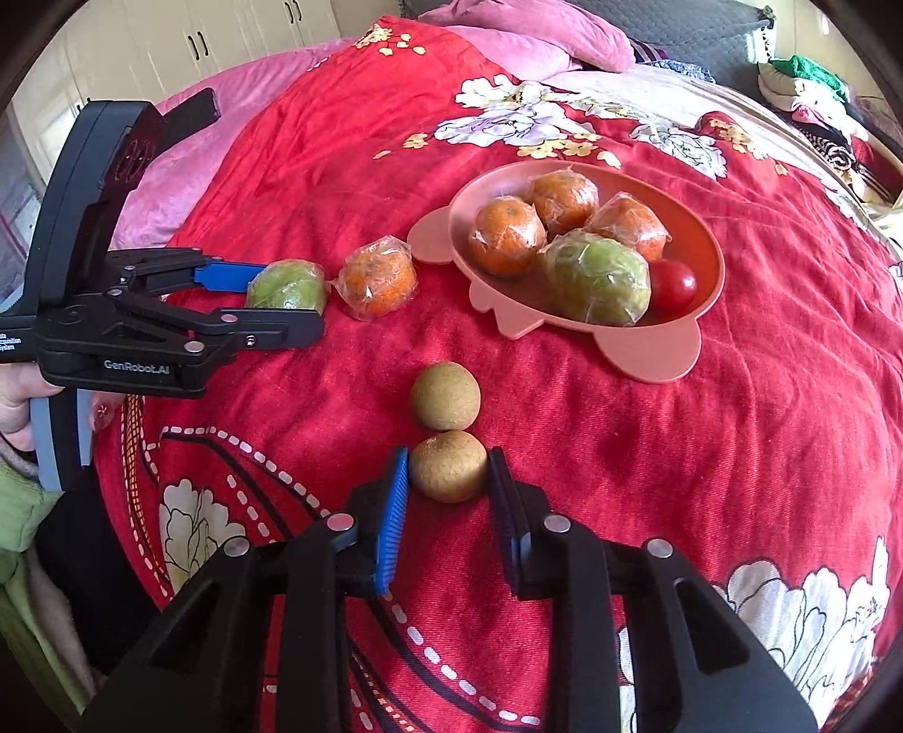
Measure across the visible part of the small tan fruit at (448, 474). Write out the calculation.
True size ≈ 2.4 cm
Edges: (448, 432), (448, 503)
Size in the image = 503 − 432 = 71 px
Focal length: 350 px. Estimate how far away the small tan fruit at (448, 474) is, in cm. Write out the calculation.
Depth = focal length × true size ÷ size in the image = 350 × 2.4 ÷ 71 = 11.8 cm
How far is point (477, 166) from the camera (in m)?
0.237
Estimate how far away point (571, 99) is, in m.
0.341
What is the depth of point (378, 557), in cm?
6.8
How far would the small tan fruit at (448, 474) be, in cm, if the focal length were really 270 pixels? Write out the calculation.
Depth = focal length × true size ÷ size in the image = 270 × 2.4 ÷ 71 = 9.1 cm
